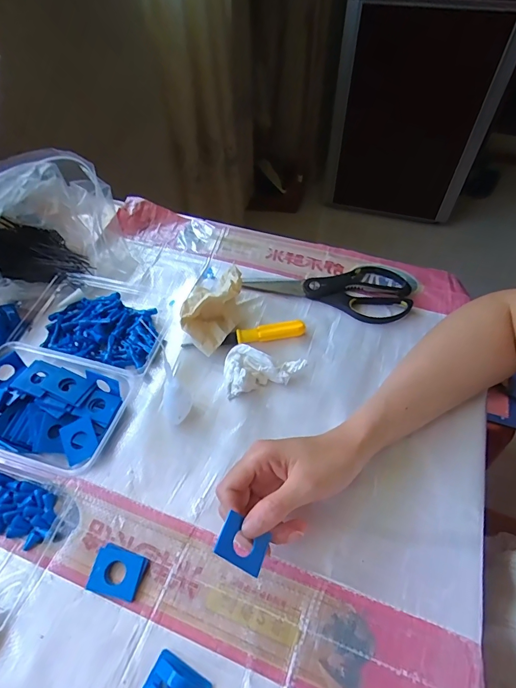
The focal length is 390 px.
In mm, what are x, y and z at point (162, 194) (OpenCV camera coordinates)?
(-371, -580, 1490)

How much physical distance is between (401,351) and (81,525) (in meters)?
0.374

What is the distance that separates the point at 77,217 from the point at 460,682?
24.67 inches

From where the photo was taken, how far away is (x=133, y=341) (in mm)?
456

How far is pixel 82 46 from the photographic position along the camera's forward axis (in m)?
1.014

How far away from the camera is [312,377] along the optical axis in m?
0.433

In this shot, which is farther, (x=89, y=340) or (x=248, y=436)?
(x=89, y=340)

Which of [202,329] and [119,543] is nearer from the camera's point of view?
[119,543]

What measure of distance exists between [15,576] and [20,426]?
132 millimetres

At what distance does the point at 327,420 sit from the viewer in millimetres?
410

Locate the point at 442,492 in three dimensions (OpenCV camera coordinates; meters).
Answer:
(0.169, 0.136, 0.362)

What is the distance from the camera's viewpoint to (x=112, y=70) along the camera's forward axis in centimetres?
108.1

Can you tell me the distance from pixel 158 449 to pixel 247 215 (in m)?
1.543

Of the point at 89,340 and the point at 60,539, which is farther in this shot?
the point at 89,340

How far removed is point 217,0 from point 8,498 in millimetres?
1336

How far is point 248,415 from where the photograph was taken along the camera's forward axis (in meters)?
0.410

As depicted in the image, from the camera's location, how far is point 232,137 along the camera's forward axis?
56.62 inches

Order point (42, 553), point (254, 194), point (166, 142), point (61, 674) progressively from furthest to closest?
1. point (254, 194)
2. point (166, 142)
3. point (42, 553)
4. point (61, 674)

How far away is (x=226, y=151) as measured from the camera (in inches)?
57.33

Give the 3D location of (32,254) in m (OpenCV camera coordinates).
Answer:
(-0.305, -0.121, 0.517)

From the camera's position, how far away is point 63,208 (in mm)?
526

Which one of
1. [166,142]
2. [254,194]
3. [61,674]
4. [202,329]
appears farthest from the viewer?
[254,194]

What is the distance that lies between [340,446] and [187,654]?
0.648 feet
